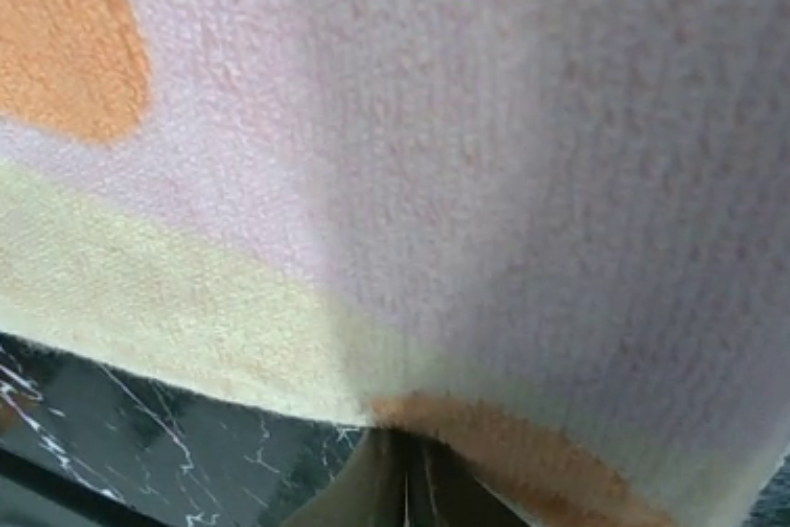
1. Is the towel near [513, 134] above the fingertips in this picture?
Yes.
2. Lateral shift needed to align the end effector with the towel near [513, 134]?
From here, 1.1 cm right.
